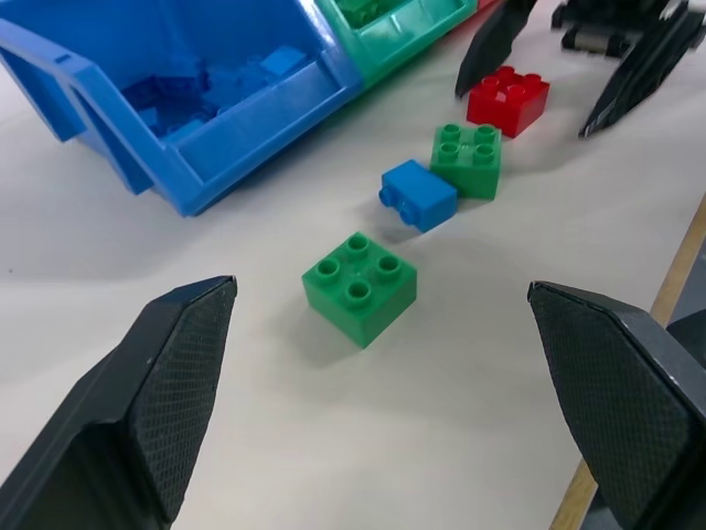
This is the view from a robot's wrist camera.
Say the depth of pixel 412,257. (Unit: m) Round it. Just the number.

0.19

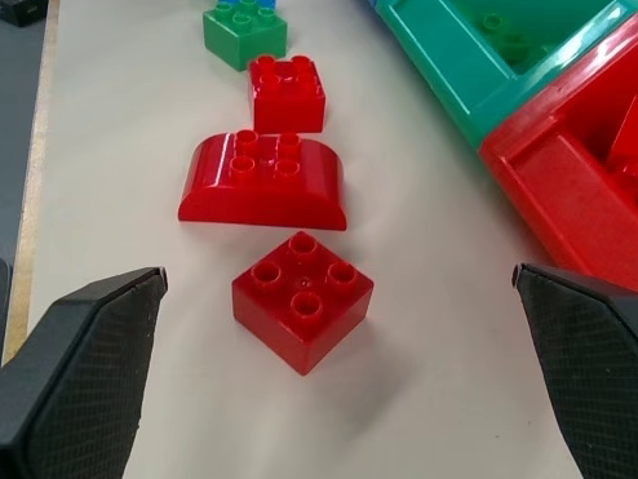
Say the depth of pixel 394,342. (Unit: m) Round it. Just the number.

0.16

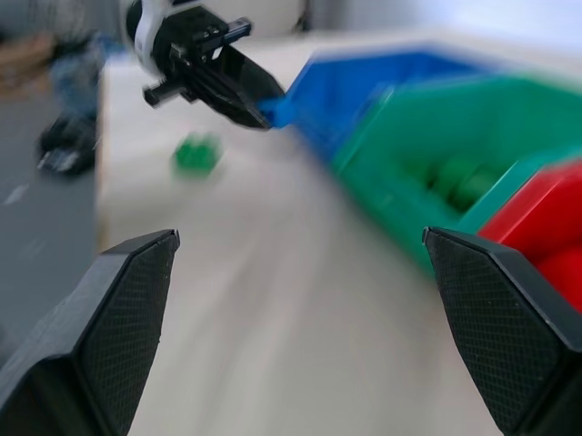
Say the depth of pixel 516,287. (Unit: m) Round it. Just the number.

0.07

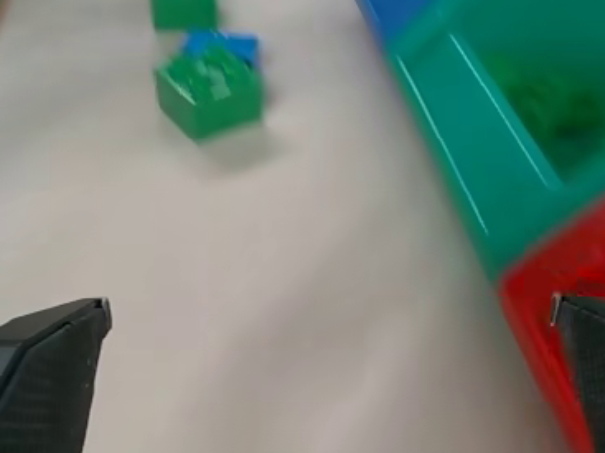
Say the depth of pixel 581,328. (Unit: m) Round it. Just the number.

0.10

